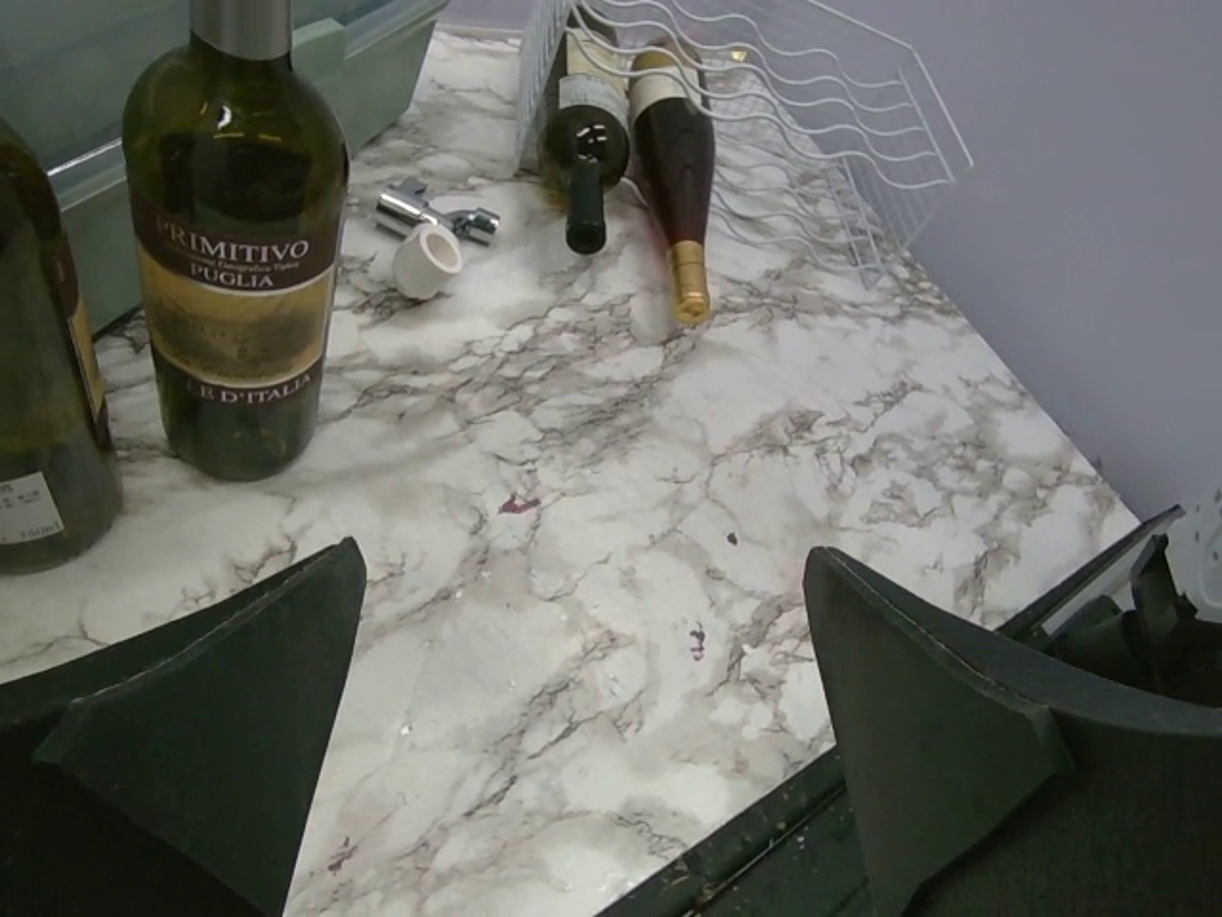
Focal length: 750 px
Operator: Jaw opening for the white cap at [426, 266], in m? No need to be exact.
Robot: ~0.05 metres
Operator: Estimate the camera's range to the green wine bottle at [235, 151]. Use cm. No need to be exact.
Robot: ~24 centimetres
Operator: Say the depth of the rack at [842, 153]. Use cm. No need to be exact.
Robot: ~88 centimetres
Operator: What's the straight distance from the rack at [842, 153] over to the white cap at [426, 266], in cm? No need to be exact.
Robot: ~62 centimetres
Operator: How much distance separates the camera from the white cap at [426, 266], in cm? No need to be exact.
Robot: ~46 centimetres
